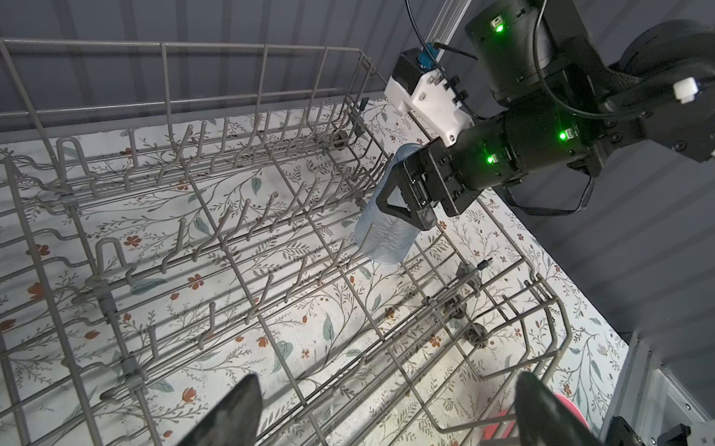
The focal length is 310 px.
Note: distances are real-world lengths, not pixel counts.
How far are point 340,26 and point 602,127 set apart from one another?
0.499 metres

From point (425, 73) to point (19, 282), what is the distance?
1.395 ft

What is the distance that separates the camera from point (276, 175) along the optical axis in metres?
0.503

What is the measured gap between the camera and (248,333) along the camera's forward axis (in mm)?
371

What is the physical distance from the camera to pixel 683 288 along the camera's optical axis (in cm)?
51.3

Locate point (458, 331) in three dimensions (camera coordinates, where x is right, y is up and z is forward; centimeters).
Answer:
(15.4, -15.2, 46.4)

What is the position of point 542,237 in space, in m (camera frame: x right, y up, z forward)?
(0.430, -0.031, 0.685)

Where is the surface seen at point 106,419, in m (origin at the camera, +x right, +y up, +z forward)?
(-0.214, -0.158, 0.299)

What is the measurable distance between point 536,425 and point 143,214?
447mm

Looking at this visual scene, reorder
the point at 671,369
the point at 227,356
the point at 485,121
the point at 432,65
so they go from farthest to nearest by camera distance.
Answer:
the point at 671,369 > the point at 227,356 > the point at 432,65 > the point at 485,121

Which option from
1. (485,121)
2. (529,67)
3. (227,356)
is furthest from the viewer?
(227,356)

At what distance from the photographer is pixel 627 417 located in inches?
18.91

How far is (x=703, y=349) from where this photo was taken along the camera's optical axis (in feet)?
1.701

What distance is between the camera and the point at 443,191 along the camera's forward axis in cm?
28.1

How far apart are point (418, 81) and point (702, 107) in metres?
0.199

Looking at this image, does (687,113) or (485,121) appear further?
(485,121)

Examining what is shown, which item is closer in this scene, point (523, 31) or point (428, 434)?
point (523, 31)

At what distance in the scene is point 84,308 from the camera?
1.102ft

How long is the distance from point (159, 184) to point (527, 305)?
59.7 centimetres

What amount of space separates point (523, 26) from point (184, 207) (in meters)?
0.414

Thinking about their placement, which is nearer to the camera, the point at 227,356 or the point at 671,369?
the point at 227,356

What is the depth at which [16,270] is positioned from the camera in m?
0.335

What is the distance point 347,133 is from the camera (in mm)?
565
